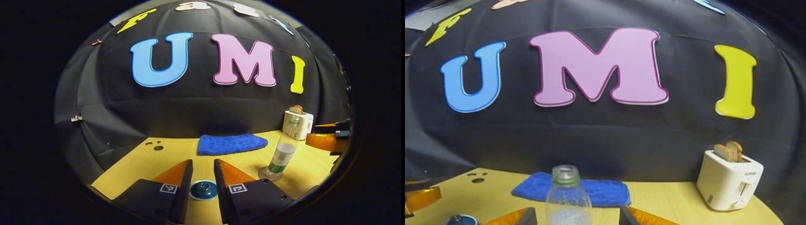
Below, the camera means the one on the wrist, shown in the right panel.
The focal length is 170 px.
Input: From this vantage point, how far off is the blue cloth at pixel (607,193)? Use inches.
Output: About 16 inches.
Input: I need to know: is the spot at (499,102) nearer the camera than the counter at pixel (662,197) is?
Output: No.
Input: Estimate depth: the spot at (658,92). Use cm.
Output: About 45 centimeters from the camera.
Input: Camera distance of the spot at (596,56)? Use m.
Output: Looks like 0.43 meters.
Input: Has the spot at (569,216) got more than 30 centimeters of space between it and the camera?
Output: No.
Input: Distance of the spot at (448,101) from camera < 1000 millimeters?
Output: Yes.
